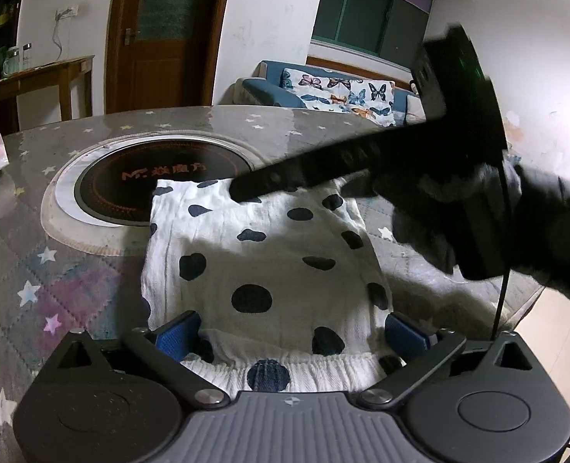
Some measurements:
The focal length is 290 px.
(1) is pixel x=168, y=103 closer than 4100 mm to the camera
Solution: yes
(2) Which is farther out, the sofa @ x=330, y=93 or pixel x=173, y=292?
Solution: sofa @ x=330, y=93
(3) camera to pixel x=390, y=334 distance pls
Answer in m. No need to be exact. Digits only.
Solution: 0.12
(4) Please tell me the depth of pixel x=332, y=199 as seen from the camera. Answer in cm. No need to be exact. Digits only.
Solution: 26
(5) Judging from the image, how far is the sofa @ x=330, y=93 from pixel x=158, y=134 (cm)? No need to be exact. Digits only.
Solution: 208
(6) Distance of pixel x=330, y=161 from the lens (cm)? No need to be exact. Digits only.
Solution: 13
